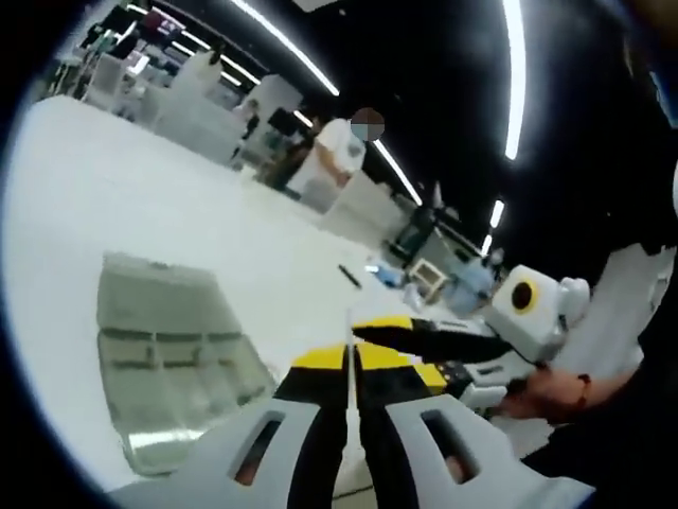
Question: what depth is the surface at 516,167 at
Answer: Roughly 260 cm.

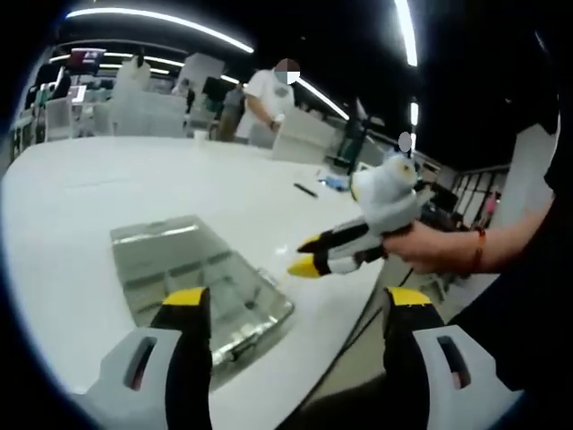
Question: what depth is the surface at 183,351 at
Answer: Roughly 5 cm.

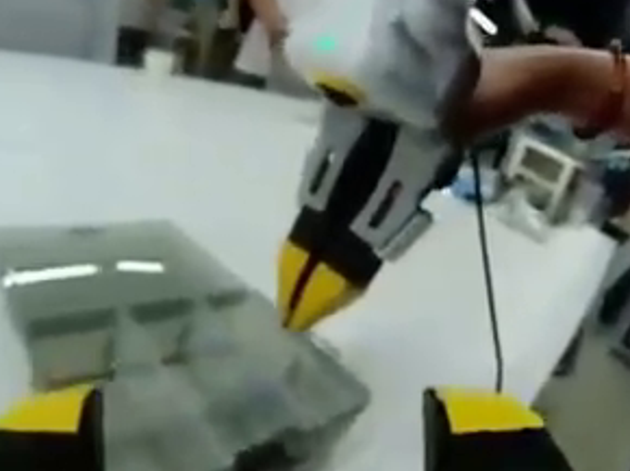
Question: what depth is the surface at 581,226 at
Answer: Roughly 145 cm.

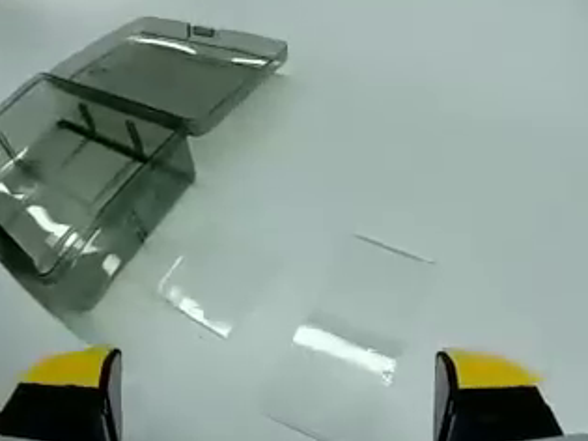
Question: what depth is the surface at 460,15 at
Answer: Roughly 37 cm.

